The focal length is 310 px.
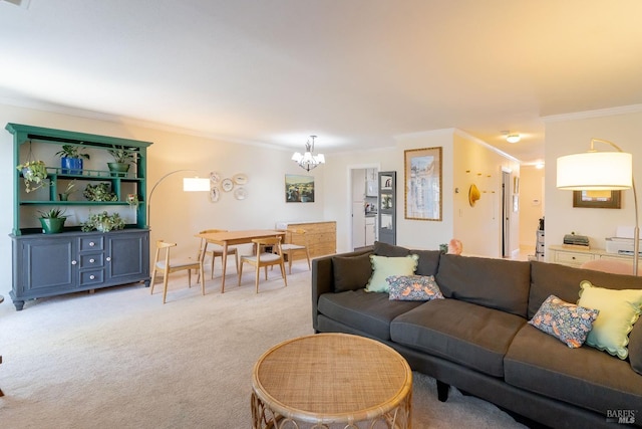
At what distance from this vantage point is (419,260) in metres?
2.94

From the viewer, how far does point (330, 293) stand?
2.85 metres

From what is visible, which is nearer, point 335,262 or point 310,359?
point 310,359

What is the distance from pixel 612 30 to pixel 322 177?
6.16 m

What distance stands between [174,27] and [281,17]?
765mm

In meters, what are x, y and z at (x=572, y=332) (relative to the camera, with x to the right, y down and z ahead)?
(1.45, 0.68, 1.81)

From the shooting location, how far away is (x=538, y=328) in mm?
2014

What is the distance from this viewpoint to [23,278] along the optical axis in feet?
11.8

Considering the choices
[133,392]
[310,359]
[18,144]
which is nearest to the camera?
[310,359]

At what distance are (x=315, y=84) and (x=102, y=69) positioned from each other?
1.96 meters

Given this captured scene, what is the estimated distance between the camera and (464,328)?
6.58ft

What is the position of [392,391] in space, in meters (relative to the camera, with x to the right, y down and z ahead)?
(0.33, 0.80, 1.43)

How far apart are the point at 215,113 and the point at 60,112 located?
1.99 m

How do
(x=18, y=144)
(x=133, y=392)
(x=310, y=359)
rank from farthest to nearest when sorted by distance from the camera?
(x=18, y=144) → (x=133, y=392) → (x=310, y=359)

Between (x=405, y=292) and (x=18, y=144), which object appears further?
(x=18, y=144)

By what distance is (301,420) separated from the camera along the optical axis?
4.19 feet

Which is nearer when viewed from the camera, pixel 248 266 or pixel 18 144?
pixel 18 144

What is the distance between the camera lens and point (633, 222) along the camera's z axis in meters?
3.82

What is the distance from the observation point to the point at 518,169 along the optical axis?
819 centimetres

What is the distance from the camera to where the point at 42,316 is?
3400 millimetres

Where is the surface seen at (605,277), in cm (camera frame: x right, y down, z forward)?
(187, 42, 206)

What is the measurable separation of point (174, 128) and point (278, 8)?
388 centimetres

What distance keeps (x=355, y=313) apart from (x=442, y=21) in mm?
2138
